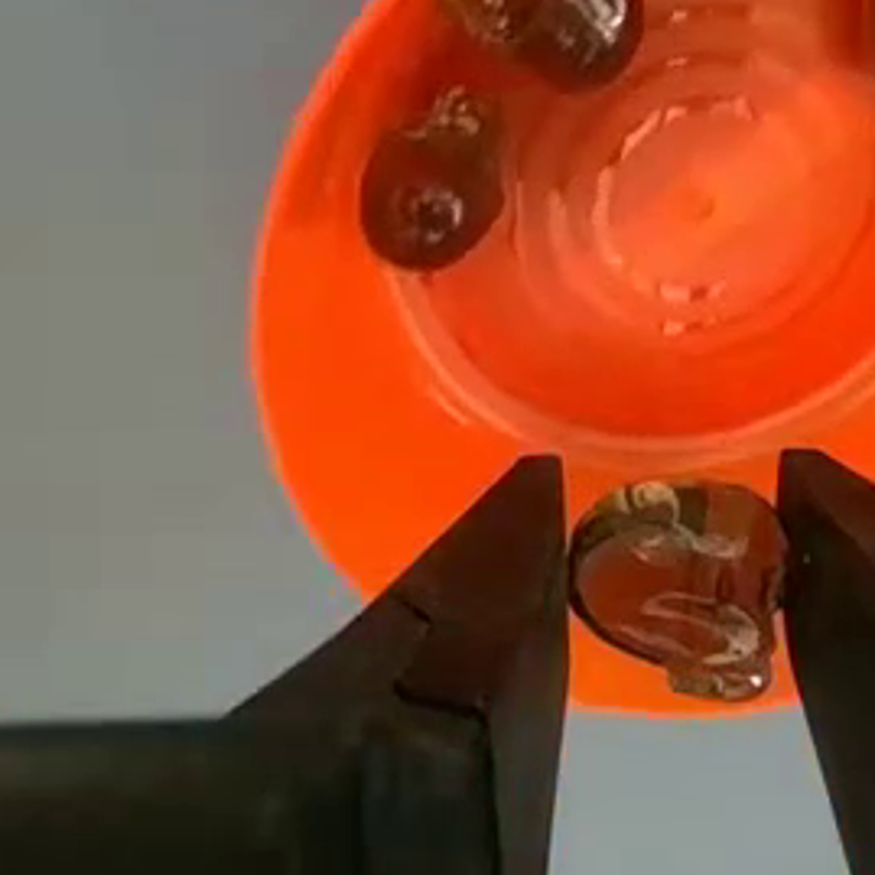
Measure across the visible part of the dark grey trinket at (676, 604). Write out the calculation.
Real size ≈ 1.9 cm
Opposite edges: (676, 483), (676, 691)
Apparent size = 691 − 483 = 208 px
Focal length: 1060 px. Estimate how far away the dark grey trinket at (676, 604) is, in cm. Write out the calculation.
Depth = focal length × real size / apparent size = 1060 × 1.9 / 208 = 9.7 cm
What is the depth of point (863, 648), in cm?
8.1
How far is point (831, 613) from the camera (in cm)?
8.8
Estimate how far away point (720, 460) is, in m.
0.172
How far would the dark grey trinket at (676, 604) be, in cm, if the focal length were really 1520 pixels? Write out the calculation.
Depth = focal length × real size / apparent size = 1520 × 1.9 / 208 = 13.9 cm
